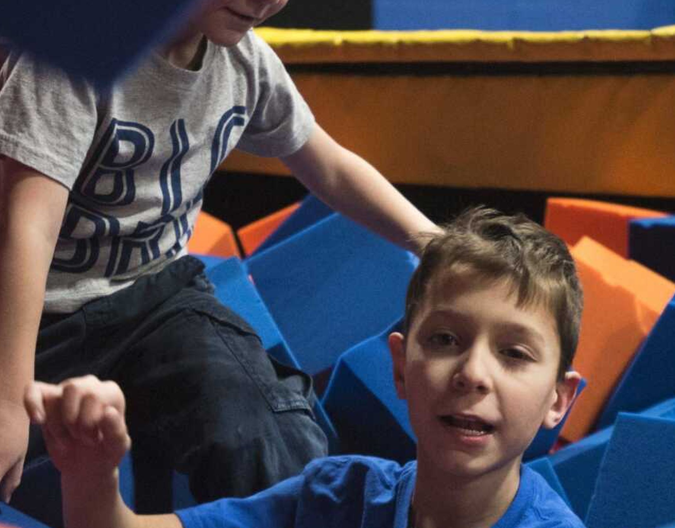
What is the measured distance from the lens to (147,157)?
45.3 inches

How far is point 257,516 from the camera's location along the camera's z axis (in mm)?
918

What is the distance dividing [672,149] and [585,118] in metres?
0.15

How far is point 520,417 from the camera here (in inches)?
34.2

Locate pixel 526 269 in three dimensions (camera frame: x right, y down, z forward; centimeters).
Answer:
(14, 0, 93)

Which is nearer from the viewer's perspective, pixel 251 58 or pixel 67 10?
pixel 67 10

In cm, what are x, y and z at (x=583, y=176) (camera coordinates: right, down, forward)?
(42, -15, 218)

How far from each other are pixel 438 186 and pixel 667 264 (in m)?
0.50

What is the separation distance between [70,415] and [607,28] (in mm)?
5677

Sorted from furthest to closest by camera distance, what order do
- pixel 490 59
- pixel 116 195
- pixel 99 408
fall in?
pixel 490 59 → pixel 116 195 → pixel 99 408

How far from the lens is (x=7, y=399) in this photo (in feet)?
3.07

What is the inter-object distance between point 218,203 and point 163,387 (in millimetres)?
1478

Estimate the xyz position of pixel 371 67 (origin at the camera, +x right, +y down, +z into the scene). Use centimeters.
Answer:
(6, -37, 239)

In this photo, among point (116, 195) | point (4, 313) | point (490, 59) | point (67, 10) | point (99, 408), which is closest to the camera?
point (67, 10)

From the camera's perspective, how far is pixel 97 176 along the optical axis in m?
1.12

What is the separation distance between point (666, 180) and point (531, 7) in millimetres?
3703

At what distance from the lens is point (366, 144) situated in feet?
7.80

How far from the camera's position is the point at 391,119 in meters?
2.34

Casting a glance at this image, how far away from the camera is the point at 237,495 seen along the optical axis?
3.40ft

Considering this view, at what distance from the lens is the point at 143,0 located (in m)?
0.27

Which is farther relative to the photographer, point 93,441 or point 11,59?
point 11,59

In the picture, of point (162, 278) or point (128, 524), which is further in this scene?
point (162, 278)

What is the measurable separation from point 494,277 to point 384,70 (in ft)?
4.94
